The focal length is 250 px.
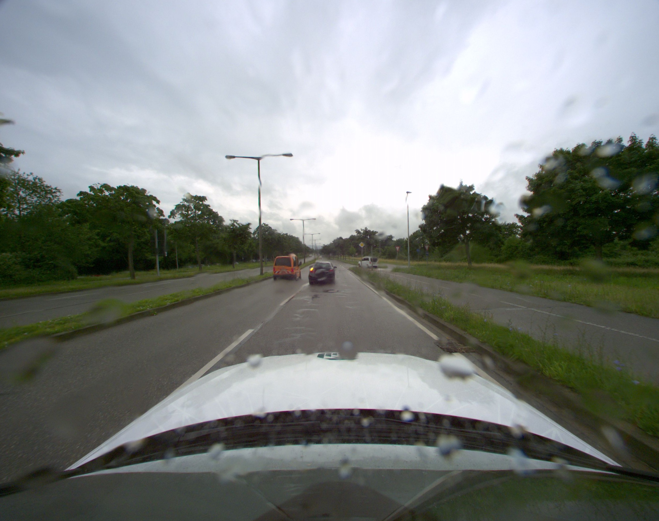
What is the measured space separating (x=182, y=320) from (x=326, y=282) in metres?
9.03

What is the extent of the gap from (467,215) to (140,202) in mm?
37939

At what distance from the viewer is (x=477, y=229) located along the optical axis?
29900 millimetres

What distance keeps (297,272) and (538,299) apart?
13.9 meters

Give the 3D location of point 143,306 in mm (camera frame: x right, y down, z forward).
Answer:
(-5610, 1374, 7242)

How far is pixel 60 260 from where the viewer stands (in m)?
23.0

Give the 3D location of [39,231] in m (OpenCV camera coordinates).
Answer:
(-27.61, -2.55, 23.14)

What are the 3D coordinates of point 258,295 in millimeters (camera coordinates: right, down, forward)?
(-3291, 1571, 10778)

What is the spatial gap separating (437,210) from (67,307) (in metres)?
33.3

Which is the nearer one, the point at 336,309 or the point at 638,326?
the point at 638,326

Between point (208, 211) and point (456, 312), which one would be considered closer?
point (456, 312)

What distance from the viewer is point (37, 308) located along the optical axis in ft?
30.3

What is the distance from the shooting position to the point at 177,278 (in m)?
27.2

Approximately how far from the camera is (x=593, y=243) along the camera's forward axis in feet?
78.0

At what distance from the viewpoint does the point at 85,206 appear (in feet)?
64.6

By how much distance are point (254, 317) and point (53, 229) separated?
2979cm

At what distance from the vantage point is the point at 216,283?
43.6ft

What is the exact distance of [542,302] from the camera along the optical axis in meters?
6.99

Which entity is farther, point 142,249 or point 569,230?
point 142,249

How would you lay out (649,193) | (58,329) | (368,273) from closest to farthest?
(58,329) → (368,273) → (649,193)

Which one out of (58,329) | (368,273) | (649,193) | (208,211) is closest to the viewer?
(58,329)

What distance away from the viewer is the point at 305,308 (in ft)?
25.8

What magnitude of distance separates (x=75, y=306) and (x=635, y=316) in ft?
55.1
